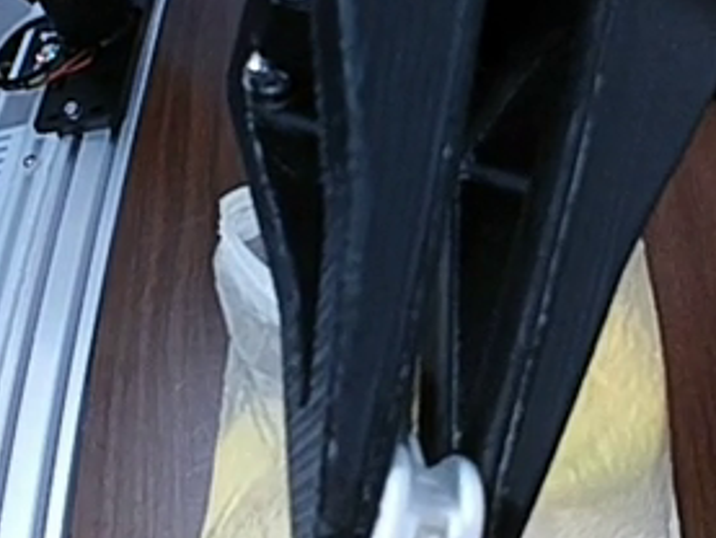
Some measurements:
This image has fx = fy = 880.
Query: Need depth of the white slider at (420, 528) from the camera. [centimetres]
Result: 7.8 cm.
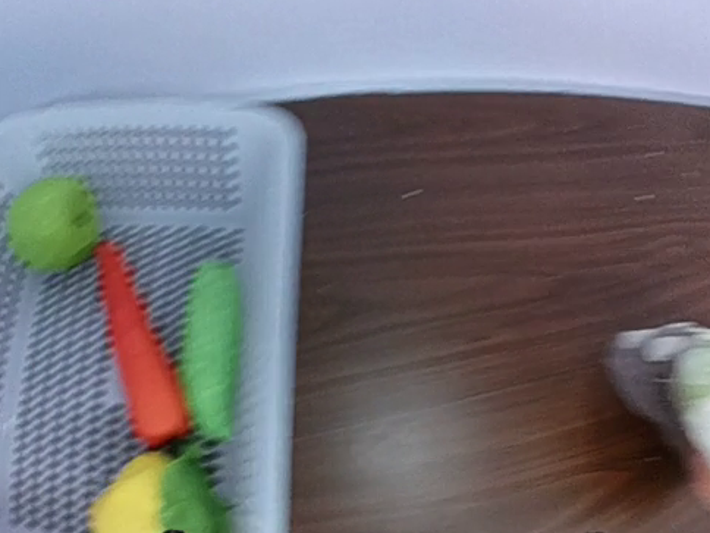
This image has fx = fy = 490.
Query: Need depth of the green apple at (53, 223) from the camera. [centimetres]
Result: 31.8 cm.
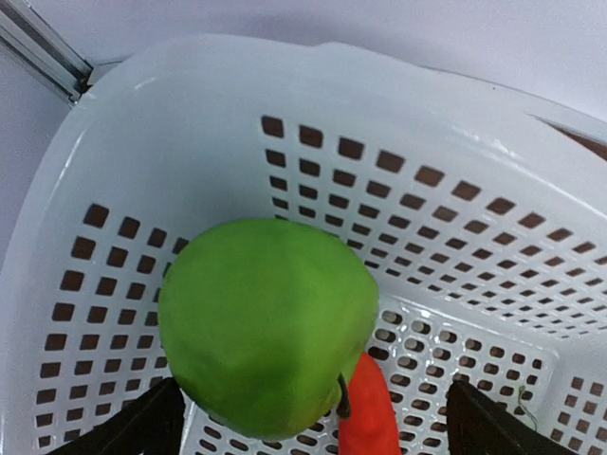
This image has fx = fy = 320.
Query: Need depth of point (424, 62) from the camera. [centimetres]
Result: 18.3 cm.
